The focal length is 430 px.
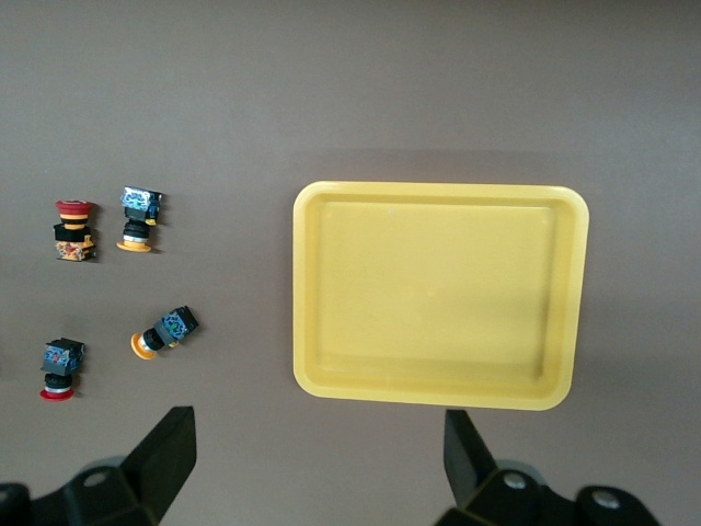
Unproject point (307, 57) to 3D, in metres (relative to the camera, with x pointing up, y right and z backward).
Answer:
(0.243, -0.054, -0.495)

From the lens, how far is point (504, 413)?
53.7 cm

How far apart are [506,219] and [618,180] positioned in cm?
13.1

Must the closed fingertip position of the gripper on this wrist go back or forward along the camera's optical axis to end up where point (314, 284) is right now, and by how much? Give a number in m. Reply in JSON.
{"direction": "forward", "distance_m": 0.365}

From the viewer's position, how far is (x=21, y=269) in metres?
0.58

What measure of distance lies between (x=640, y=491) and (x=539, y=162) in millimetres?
435

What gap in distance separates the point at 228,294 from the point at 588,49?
512mm

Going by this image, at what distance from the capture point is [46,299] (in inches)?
22.83

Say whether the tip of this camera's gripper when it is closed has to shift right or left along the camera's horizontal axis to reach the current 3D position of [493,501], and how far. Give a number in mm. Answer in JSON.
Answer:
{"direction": "right", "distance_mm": 43}

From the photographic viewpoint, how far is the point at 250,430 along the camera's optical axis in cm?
57.9

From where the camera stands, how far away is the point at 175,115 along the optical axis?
20.54 inches

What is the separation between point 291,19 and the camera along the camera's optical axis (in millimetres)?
490

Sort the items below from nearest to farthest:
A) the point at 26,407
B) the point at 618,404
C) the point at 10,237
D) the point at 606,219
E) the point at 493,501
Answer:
the point at 493,501
the point at 606,219
the point at 618,404
the point at 10,237
the point at 26,407

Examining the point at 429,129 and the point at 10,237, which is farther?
the point at 10,237

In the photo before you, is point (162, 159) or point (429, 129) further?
point (162, 159)

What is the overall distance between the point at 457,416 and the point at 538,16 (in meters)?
0.49

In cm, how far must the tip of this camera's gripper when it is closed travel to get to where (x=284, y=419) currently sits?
44.1

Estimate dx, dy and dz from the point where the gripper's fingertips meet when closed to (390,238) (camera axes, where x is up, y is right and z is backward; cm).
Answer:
(9.2, 5.6, -35.3)

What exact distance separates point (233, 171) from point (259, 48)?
0.483ft

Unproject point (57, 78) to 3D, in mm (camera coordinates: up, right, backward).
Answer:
(235, -373, -529)

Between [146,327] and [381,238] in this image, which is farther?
[146,327]

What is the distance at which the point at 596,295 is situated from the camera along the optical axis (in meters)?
0.50

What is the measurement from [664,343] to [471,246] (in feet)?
0.85

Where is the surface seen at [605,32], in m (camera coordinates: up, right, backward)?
(0.254, 0.275, -0.459)

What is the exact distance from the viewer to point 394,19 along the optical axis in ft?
1.57

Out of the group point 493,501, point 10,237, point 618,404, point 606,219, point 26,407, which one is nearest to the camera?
point 493,501

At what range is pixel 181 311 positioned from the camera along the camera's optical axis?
54.5cm
